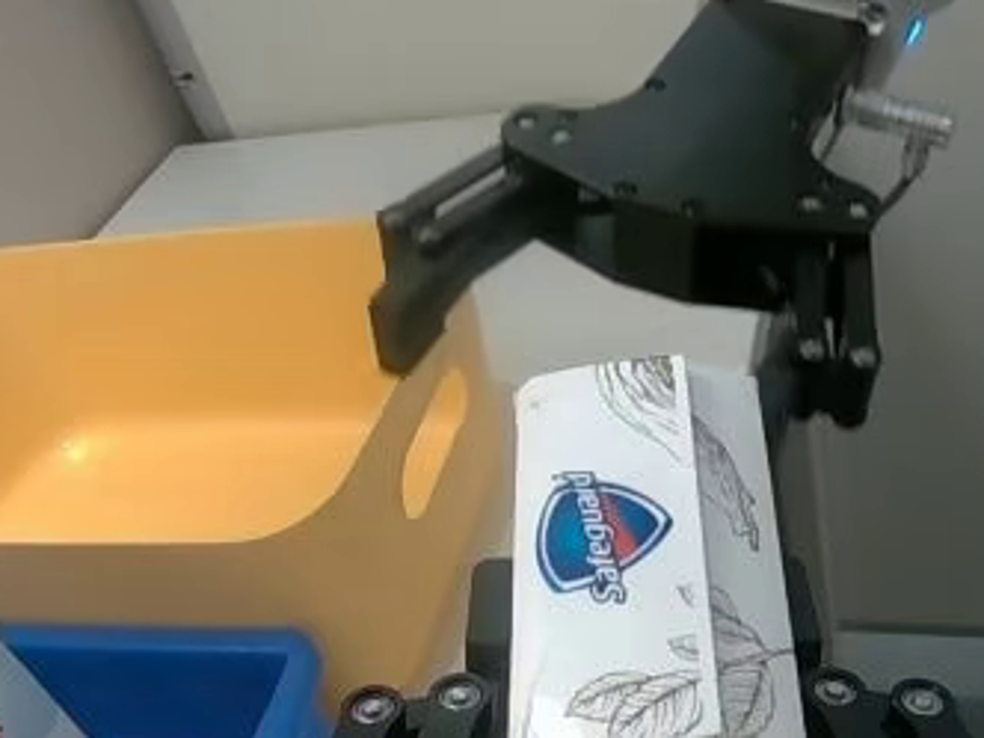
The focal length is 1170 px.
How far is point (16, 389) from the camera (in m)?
0.550
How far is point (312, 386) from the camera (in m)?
0.541
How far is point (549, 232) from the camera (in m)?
0.272
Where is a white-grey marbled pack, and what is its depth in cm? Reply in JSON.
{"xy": [641, 617], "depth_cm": 14.3}
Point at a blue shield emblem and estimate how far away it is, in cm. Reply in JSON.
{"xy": [600, 520], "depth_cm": 15.3}
